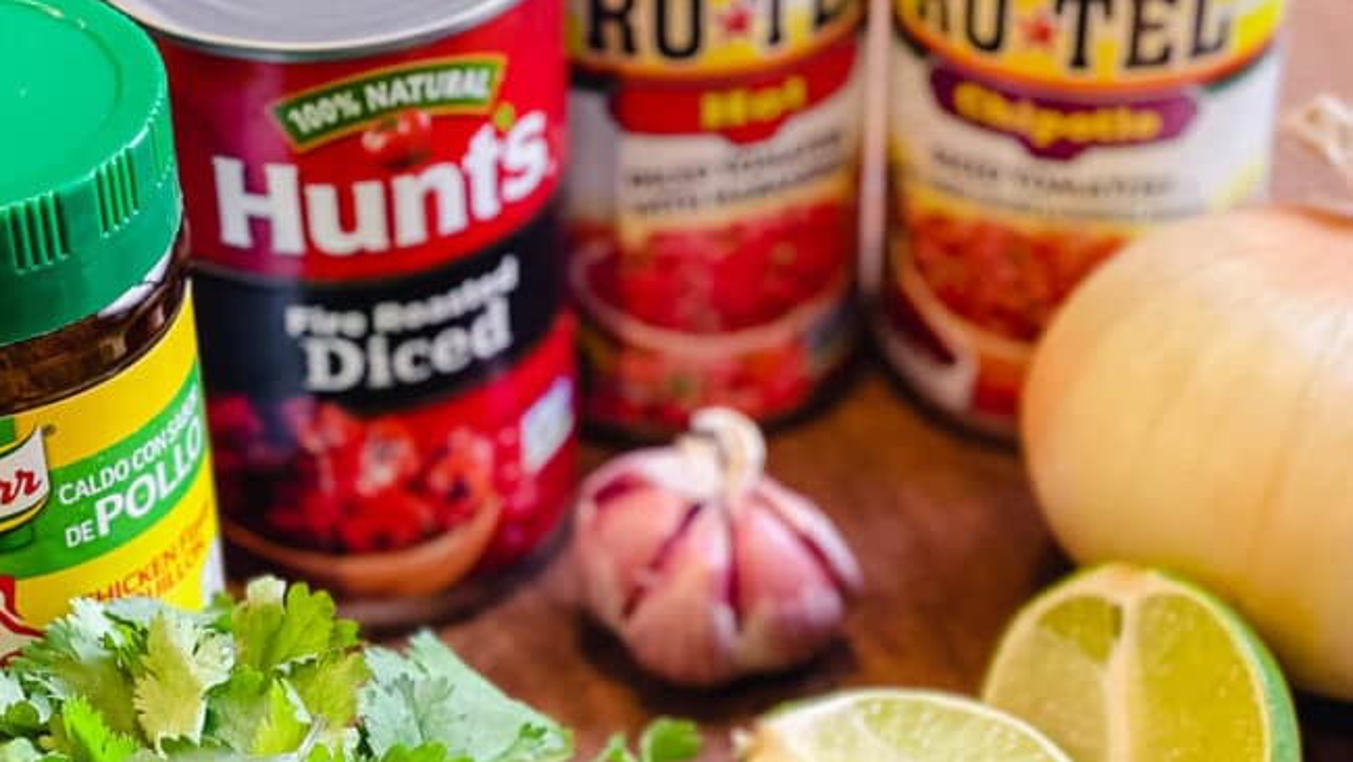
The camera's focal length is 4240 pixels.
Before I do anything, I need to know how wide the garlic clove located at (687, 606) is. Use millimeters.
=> 15 millimeters
